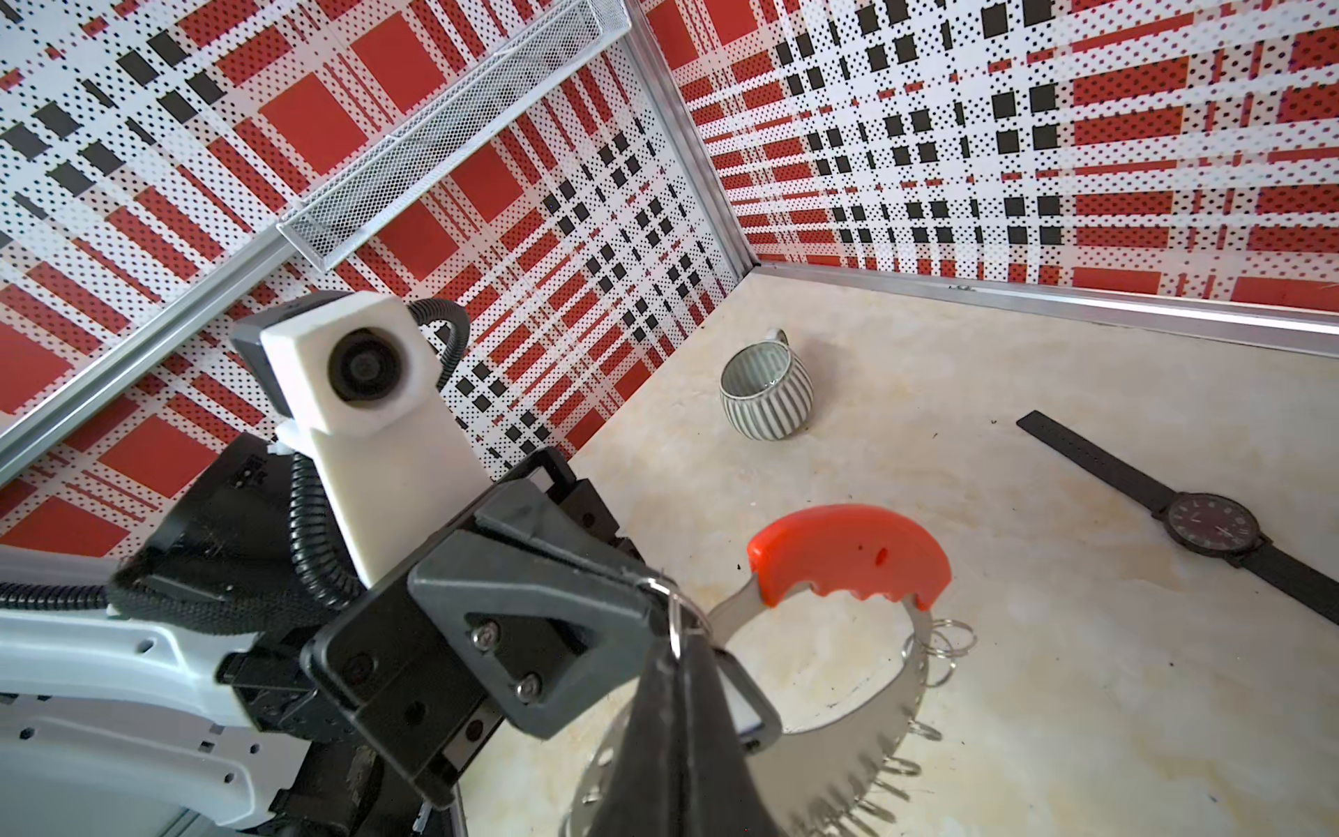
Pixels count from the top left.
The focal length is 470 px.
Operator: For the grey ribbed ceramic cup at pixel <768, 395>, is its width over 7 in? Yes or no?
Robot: No
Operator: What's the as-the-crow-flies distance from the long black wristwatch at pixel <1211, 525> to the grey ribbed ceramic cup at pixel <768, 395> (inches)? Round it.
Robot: Around 13 in
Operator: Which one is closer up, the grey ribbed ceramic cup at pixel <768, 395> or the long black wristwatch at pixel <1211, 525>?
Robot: The long black wristwatch
